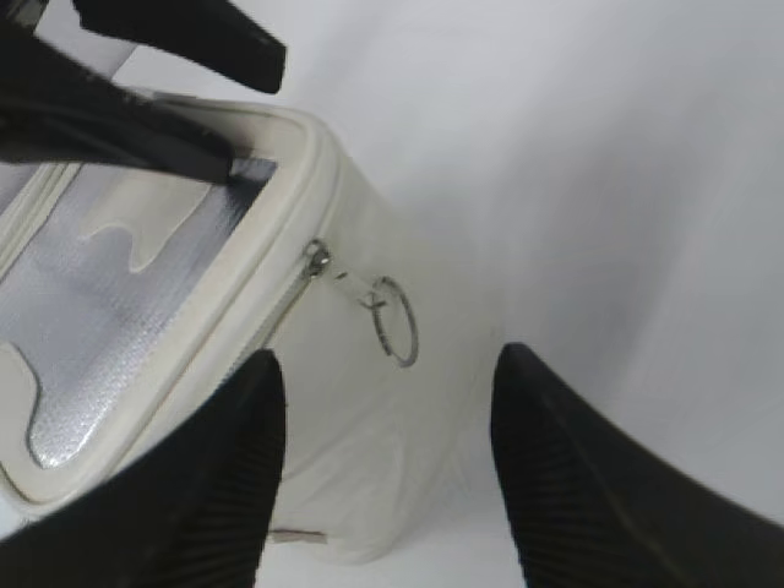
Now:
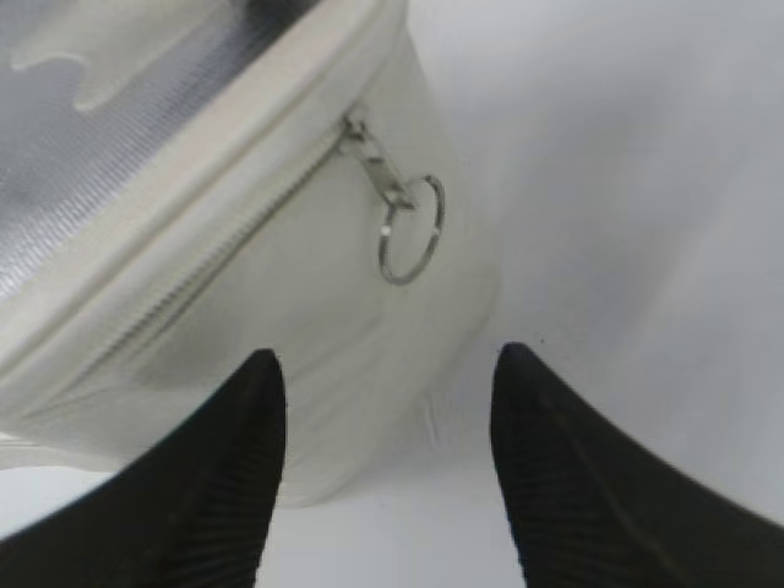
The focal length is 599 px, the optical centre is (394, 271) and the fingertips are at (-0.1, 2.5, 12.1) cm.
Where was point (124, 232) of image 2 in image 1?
[169, 361]
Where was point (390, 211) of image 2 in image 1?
[373, 311]
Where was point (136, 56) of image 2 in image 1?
[167, 225]
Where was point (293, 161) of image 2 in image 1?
[272, 292]
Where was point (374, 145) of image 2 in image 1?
[338, 264]
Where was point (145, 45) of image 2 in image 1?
[172, 215]
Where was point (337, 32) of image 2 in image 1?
[286, 197]
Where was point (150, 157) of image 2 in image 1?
[181, 304]
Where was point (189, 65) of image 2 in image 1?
[202, 230]
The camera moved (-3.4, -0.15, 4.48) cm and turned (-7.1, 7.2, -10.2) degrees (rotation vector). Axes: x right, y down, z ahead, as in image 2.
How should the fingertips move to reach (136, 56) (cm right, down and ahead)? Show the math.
Same point in image 1: (167, 225)
Lens distortion: small
Without the rotation = (167, 225) rotated by (7.1, -7.2, 10.2) degrees = (90, 94)
Parallax in x = 90 - 136 = -46 px
Pixels from centre = 90 - 394 = -304 px
Depth = (focal length * move right - pixels from centre * move ahead) / parallax = (599 * (-3.4) - (-304) * 4.48) / (-46) = (-2036.6 - (-1361.92)) / (-46) = -674.68 / (-46) = 14.7 cm
Right of the camera = (x - centre x) * depth / focal length = (136 - 394) * 14.7 / 599 = -6.3 cm
Down from the camera = (y - centre y) * depth / focal length = (56 - 271) * 14.7 / 599 = -5.3 cm
From the fingertips = (right, down, depth) - fingertips = (-6.3, -5.3, 14.7) - (-0.1, 2.5, 12.1) = (-6.2, -7.8, 2.6) cm
Between the fingers? no
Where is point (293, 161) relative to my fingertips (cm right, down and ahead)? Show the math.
Same point in image 1: (272, 292)
Lens distortion: small
Without the rotation = (272, 292) rotated by (7.1, -7.2, 10.2) degrees = (195, 188)
Parallax in x = 195 - 293 = -98 px
Pixels from centre = 195 - 394 = -199 px
Depth = (focal length * move right - pixels from centre * move ahead) / parallax = (599 * (-3.4) - (-199) * 4.48) / (-98) = (-2036.6 - (-891.52)) / (-98) = -1145.08 / (-98) = 11.7 cm
Right of the camera = (x - centre x) * depth / focal length = (293 - 394) * 11.7 / 599 = -2.0 cm
Down from the camera = (y - centre y) * depth / focal length = (161 - 271) * 11.7 / 599 = -2.1 cm
From the fingertips = (right, down, depth) - fingertips = (-2.0, -2.1, 11.7) - (-0.1, 2.5, 12.1) = (-1.9, -4.6, -0.4) cm
Between the fingers? no
